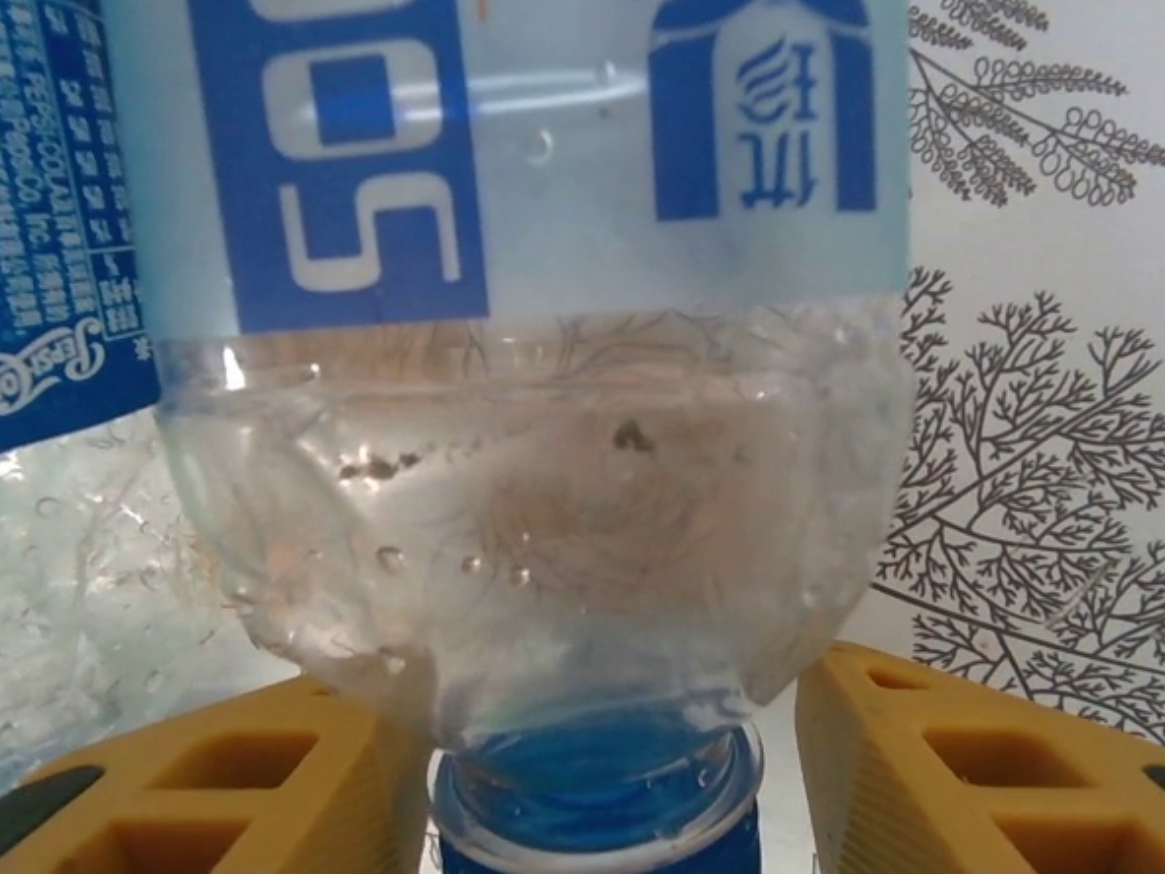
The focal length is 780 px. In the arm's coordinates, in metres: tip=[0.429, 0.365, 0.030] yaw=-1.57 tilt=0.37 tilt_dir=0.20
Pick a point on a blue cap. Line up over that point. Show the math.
Blue cap: pixel (593, 819)
Where the gripper would land: (618, 682)
Offset right in the image ≈ -0.001 m
Offset up in the image ≈ -0.006 m
Image right, in the arm's axes = (cos(yaw), sin(yaw)) = (cos(-1.57), sin(-1.57)) = (0.001, -1.000)
Image up, in the arm's axes = (-sin(yaw), cos(yaw)) = (1.000, 0.001)
Move = offset right × image right + offset up × image up = -0.001 × (0.001, -1.000) + (-0.006) × (1.000, 0.001) = (-0.006, 0.001) m
Goal = tip + move = (0.429, 0.365) + (-0.006, 0.001) = (0.423, 0.366) m
Length of the move = √((-0.006)² + 0.001²) = 0.006 m
Lined up before the move (within 0.02 m)? 0.006 < 0.02, so yes
